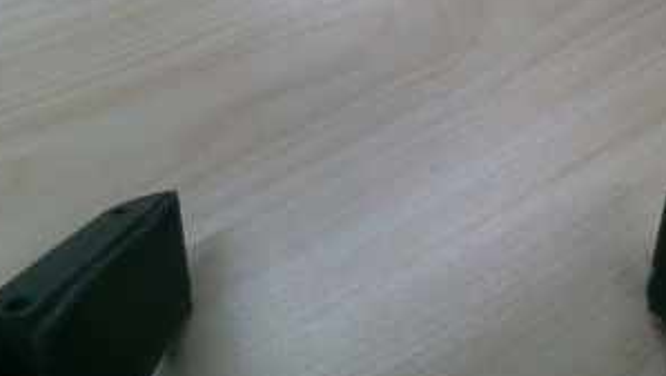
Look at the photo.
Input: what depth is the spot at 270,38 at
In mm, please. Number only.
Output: 131
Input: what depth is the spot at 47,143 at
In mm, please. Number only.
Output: 121
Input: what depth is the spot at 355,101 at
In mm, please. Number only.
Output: 120
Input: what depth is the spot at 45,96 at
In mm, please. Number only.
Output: 127
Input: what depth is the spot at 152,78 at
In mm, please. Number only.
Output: 127
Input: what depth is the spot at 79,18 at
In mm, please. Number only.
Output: 139
